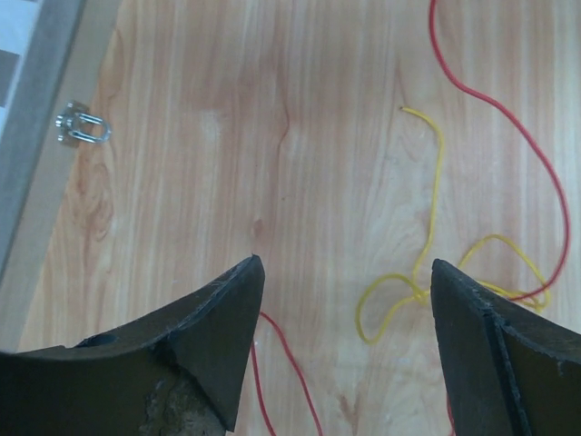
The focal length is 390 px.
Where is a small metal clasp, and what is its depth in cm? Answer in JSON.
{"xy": [79, 127], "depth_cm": 23.1}
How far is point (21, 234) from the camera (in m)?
0.217
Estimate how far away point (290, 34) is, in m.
0.225
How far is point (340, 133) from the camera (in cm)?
21.9
